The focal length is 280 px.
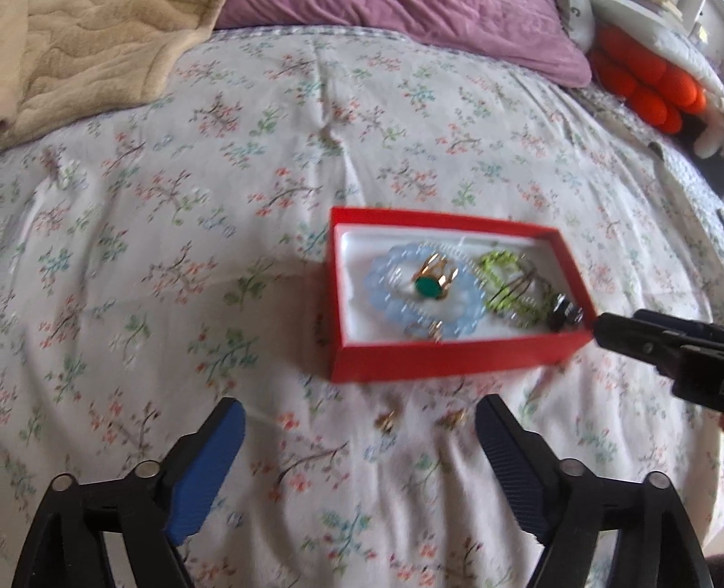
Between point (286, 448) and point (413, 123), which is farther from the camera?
point (413, 123)

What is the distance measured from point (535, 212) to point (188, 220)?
0.336m

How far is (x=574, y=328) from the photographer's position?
0.194 metres

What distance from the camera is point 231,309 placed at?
0.208m

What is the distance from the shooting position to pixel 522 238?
22.9 cm

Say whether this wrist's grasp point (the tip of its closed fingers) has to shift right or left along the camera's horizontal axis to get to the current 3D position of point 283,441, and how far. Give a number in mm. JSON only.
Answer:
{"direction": "left", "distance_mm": 47}

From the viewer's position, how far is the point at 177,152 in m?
0.262

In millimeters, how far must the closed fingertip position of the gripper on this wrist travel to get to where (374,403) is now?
76

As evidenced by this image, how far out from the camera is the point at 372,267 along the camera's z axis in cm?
20.3

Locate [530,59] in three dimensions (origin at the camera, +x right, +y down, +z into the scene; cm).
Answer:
(34.4, -49.6, 45.1)

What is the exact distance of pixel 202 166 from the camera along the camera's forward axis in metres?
0.258

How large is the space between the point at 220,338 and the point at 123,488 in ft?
0.484

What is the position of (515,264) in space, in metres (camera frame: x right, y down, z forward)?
(0.114, -0.028, 0.220)

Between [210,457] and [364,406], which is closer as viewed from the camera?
[210,457]

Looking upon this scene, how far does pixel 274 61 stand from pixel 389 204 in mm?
265

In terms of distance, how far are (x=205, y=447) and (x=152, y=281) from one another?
17.8cm

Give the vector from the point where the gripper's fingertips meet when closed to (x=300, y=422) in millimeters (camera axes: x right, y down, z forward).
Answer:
(-37, 38, 54)

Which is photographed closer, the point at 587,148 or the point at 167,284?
the point at 167,284

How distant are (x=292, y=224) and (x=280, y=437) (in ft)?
0.516

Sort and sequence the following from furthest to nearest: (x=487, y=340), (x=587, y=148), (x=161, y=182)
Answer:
(x=587, y=148)
(x=161, y=182)
(x=487, y=340)

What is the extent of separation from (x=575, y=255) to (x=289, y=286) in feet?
0.939

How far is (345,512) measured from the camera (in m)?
0.163

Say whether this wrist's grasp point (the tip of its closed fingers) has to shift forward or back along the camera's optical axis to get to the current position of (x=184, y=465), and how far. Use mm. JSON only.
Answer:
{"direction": "back", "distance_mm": 60}

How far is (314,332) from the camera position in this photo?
0.212 meters

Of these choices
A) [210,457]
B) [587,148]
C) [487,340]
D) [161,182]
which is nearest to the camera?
[210,457]

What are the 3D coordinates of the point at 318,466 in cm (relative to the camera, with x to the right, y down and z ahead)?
(-2.6, 9.8, 17.4)

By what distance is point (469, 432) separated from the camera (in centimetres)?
19.9
